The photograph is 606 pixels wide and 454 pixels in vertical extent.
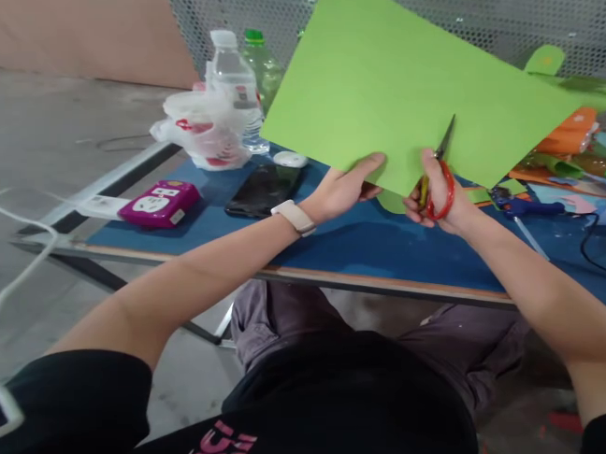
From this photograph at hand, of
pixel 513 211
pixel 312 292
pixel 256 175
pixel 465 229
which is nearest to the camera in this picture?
pixel 465 229

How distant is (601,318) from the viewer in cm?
23.9

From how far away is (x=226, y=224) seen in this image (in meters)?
0.46

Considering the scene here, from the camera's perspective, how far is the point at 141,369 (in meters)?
0.29

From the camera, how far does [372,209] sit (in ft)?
1.52

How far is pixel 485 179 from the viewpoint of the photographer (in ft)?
1.13

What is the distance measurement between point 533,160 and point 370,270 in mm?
498

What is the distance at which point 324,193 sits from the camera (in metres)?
0.36

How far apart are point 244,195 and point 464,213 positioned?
0.34 meters

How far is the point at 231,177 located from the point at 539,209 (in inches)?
20.90

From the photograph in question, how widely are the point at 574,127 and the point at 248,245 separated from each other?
25.47 inches

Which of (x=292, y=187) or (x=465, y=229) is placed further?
(x=292, y=187)

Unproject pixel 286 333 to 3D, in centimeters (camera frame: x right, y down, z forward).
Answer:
(-3.0, 26.7, 55.1)

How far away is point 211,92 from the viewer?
465 mm

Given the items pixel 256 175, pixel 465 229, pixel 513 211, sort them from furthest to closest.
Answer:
pixel 256 175 → pixel 513 211 → pixel 465 229

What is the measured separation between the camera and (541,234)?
0.40 m

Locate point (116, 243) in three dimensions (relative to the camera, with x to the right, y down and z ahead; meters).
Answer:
(-0.237, 0.032, 0.447)

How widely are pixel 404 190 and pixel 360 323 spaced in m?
0.96

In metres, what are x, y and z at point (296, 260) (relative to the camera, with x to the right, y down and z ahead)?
(-0.007, 0.059, 0.400)

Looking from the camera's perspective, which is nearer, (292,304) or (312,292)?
(292,304)

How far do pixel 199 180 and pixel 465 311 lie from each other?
24.99 inches

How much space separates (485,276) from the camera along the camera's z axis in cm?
34.2

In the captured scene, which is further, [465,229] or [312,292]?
[312,292]
